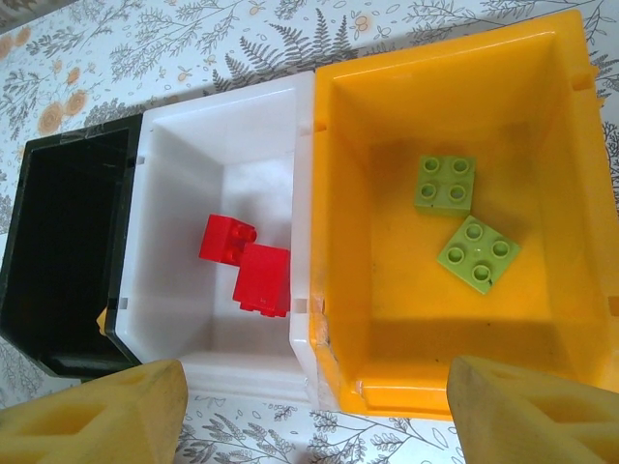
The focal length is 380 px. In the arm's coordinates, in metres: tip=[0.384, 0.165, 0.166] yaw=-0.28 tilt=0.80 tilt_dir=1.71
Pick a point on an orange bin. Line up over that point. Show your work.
Orange bin: pixel (387, 320)
Going straight down, the gripper lands at: (412, 351)
Gap right in the image ≈ -0.014 m
Gap up in the image ≈ 0.019 m
Image right, in the arm's axes = (cos(yaw), sin(yaw)) = (cos(-0.28), sin(-0.28)) = (0.961, -0.276)
Image up, in the arm's axes = (-sin(yaw), cos(yaw)) = (0.276, 0.961)
Move = gap right · image right + gap up · image up = -0.014 · (0.961, -0.276) + 0.019 · (0.276, 0.961) = (-0.008, 0.022) m
Goal = tip + move = (0.384, 0.165) + (-0.008, 0.022) = (0.376, 0.187) m
Distance to move = √((-0.008)² + 0.022²) = 0.023 m
Lined up before moving (within 0.02 m)? 0.023 ≥ 0.02, so no
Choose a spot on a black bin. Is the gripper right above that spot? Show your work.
Black bin: pixel (68, 243)
Going straight down, the gripper lands at: (412, 351)
Gap right in the image ≈ -0.262 m
Gap up in the image ≈ 0.088 m
Image right, in the arm's axes = (cos(yaw), sin(yaw)) = (cos(-0.28), sin(-0.28)) = (0.961, -0.276)
Image up, in the arm's axes = (-sin(yaw), cos(yaw)) = (0.276, 0.961)
Move = gap right · image right + gap up · image up = -0.262 · (0.961, -0.276) + 0.088 · (0.276, 0.961) = (-0.227, 0.157) m
Goal = tip + move = (0.384, 0.165) + (-0.227, 0.157) = (0.157, 0.322) m
Distance to move = √((-0.227)² + 0.157²) = 0.276 m
Lined up (within 0.02 m)? 0.276 ≥ 0.02, so no
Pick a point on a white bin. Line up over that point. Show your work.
White bin: pixel (185, 164)
Going straight down, the gripper lands at: (412, 351)
Gap right in the image ≈ -0.137 m
Gap up in the image ≈ 0.128 m
Image right, in the arm's axes = (cos(yaw), sin(yaw)) = (cos(-0.28), sin(-0.28)) = (0.961, -0.276)
Image up, in the arm's axes = (-sin(yaw), cos(yaw)) = (0.276, 0.961)
Move = gap right · image right + gap up · image up = -0.137 · (0.961, -0.276) + 0.128 · (0.276, 0.961) = (-0.096, 0.161) m
Goal = tip + move = (0.384, 0.165) + (-0.096, 0.161) = (0.288, 0.326) m
Distance to move = √((-0.096)² + 0.161²) = 0.187 m
Lined up before moving (within 0.02 m)? 0.187 ≥ 0.02, so no
